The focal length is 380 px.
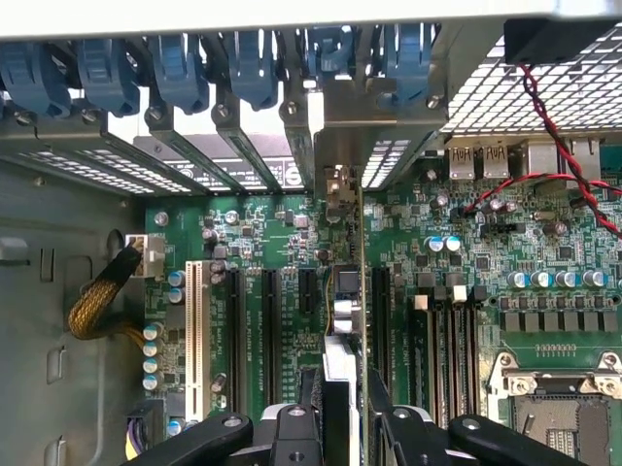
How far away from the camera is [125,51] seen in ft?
0.34

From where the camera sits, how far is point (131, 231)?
223mm

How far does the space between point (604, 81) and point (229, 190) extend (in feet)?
0.57

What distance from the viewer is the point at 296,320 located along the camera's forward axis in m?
0.22

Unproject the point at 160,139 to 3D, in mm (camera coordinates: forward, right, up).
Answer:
(122, -48, 31)

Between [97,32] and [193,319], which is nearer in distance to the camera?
[97,32]

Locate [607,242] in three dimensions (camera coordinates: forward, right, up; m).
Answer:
(0.211, 0.167, -0.003)

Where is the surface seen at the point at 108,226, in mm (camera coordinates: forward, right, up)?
(202, -107, 6)

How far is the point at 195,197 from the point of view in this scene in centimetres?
22.5

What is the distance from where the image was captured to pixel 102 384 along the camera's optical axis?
0.19 m

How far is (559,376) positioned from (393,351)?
0.09 metres

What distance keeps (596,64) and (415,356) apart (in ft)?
0.51

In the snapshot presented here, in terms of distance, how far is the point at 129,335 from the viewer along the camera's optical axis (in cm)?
21.3

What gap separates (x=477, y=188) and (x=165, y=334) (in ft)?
0.65

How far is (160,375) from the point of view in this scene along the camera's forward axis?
21.6 centimetres

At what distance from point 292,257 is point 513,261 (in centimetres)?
12.5

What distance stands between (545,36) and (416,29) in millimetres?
29

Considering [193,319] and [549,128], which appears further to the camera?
[193,319]

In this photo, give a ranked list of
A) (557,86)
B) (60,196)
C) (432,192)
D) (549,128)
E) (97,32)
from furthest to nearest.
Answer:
(432,192) → (60,196) → (557,86) → (549,128) → (97,32)

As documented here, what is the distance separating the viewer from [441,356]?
21.0 centimetres

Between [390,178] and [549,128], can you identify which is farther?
[390,178]

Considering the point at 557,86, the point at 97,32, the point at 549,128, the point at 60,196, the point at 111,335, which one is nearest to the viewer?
the point at 97,32

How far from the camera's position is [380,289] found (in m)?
0.21
